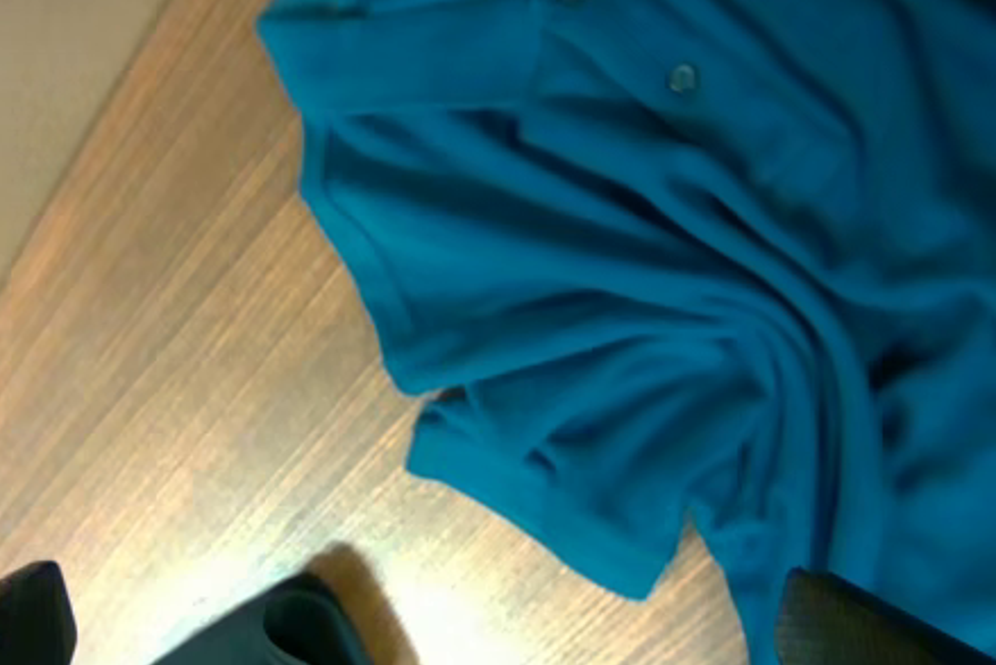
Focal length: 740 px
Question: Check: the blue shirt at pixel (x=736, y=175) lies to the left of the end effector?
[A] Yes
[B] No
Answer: B

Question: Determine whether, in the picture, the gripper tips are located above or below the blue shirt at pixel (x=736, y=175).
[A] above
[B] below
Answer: B

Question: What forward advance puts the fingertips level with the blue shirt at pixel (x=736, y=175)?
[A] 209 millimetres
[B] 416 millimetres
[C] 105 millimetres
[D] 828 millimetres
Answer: A

